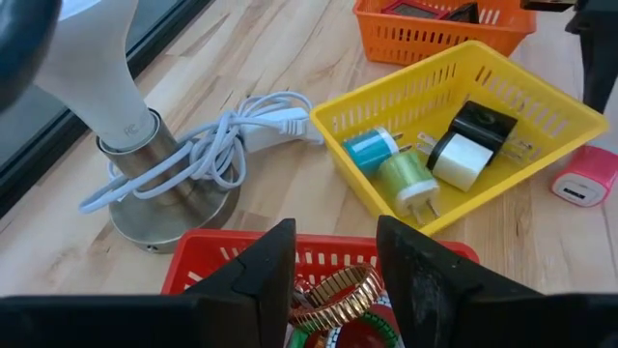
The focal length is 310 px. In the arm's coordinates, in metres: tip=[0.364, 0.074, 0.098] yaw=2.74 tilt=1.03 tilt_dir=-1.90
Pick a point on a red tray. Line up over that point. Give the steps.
Red tray: pixel (319, 260)
Where the gripper would land: (344, 290)
Error right in the picture ≈ -0.013 m
Error up in the picture ≈ 0.017 m
Picture right, in the arm's axes = (cos(yaw), sin(yaw)) = (cos(2.74), sin(2.74)) = (-0.920, 0.391)
Picture up, in the arm's axes = (-sin(yaw), cos(yaw)) = (-0.391, -0.920)
Move = error right × picture right + error up × picture up = -0.013 × (-0.920, 0.391) + 0.017 × (-0.391, -0.920) = (0.005, -0.021) m
New position = tip + move = (0.364, 0.074) + (0.005, -0.021) = (0.369, 0.053) m
Length of the move = √(0.005² + (-0.021)²) = 0.022 m
Lined up to begin with (within 0.02 m)? 0.022 ≥ 0.02, so no
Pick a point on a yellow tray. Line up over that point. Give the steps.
Yellow tray: pixel (541, 87)
Where the gripper would land: (344, 290)
Error right in the picture ≈ 0.143 m
Error up in the picture ≈ 0.127 m
Picture right, in the arm's axes = (cos(yaw), sin(yaw)) = (cos(2.74), sin(2.74)) = (-0.920, 0.391)
Picture up, in the arm's axes = (-sin(yaw), cos(yaw)) = (-0.391, -0.920)
Move = error right × picture right + error up × picture up = 0.143 × (-0.920, 0.391) + 0.127 × (-0.391, -0.920) = (-0.181, -0.061) m
New position = tip + move = (0.364, 0.074) + (-0.181, -0.061) = (0.183, 0.013) m
Length of the move = √((-0.181)² + (-0.061)²) = 0.191 m
Lined up to begin with (within 0.02 m)? 0.191 ≥ 0.02, so no
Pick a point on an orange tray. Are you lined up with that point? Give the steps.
Orange tray: pixel (424, 35)
Where the gripper would land: (344, 290)
Error right in the picture ≈ 0.086 m
Error up in the picture ≈ 0.225 m
Picture right, in the arm's axes = (cos(yaw), sin(yaw)) = (cos(2.74), sin(2.74)) = (-0.920, 0.391)
Picture up, in the arm's axes = (-sin(yaw), cos(yaw)) = (-0.391, -0.920)
Move = error right × picture right + error up × picture up = 0.086 × (-0.920, 0.391) + 0.225 × (-0.391, -0.920) = (-0.167, -0.173) m
New position = tip + move = (0.364, 0.074) + (-0.167, -0.173) = (0.197, -0.099) m
Length of the move = √((-0.167)² + (-0.173)²) = 0.240 m
Lined up (within 0.02 m)? 0.240 ≥ 0.02, so no
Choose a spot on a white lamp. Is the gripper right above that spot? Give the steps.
White lamp: pixel (115, 106)
Where the gripper would land: (344, 290)
Error right in the picture ≈ -0.114 m
Error up in the picture ≈ 0.077 m
Picture right, in the arm's axes = (cos(yaw), sin(yaw)) = (cos(2.74), sin(2.74)) = (-0.920, 0.391)
Picture up, in the arm's axes = (-sin(yaw), cos(yaw)) = (-0.391, -0.920)
Move = error right × picture right + error up × picture up = -0.114 × (-0.920, 0.391) + 0.077 × (-0.391, -0.920) = (0.075, -0.115) m
New position = tip + move = (0.364, 0.074) + (0.075, -0.115) = (0.439, -0.041) m
Length of the move = √(0.075² + (-0.115)²) = 0.137 m
Lined up (within 0.02 m)? 0.137 ≥ 0.02, so no
